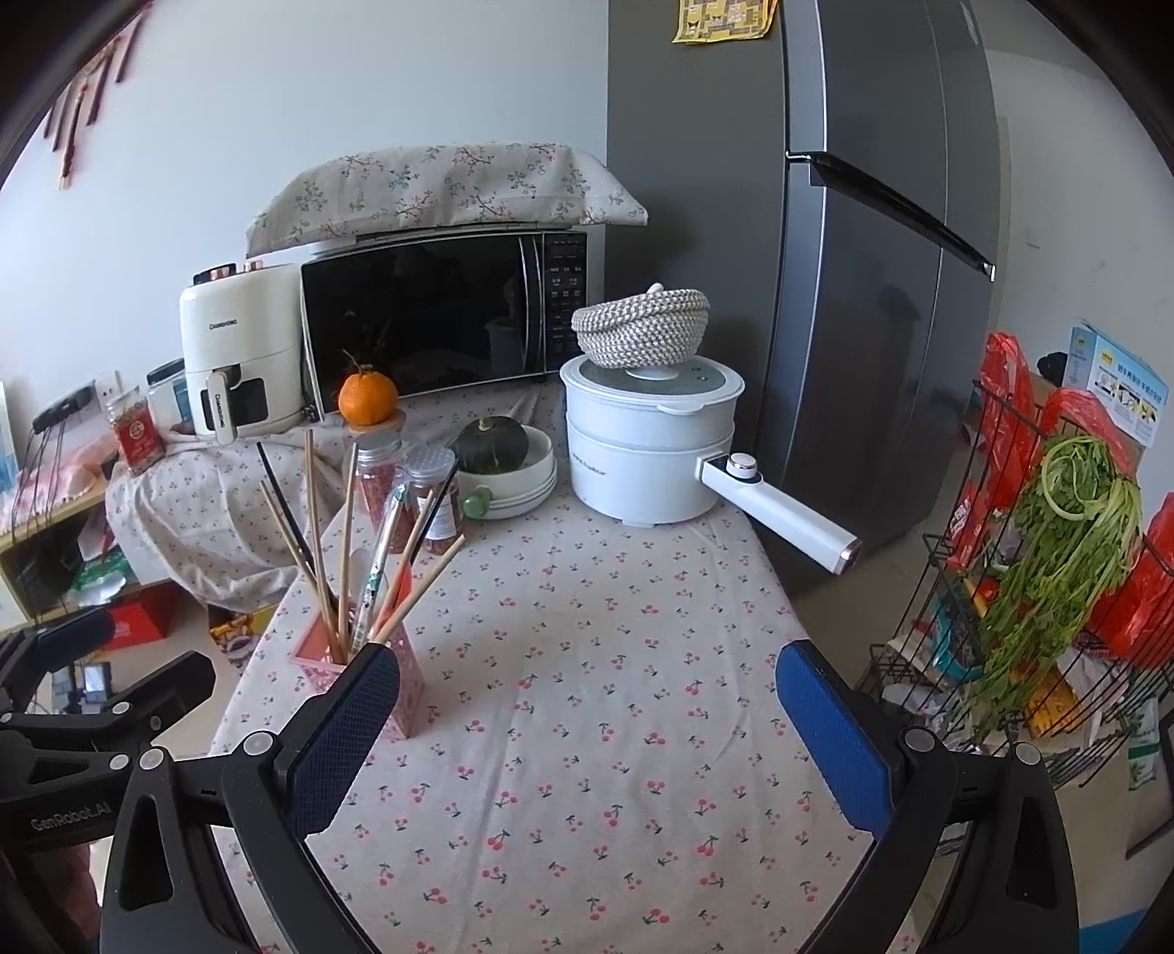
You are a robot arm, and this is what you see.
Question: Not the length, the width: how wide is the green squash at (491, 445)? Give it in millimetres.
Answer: About 103 millimetres, judging by the image.

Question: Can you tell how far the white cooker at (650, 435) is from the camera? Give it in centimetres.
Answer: Roughly 50.0 centimetres.

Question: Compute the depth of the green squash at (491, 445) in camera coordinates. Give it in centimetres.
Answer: About 56.8 centimetres from the camera.

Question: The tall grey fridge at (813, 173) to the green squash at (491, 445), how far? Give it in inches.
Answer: Looks like 22.5 inches.

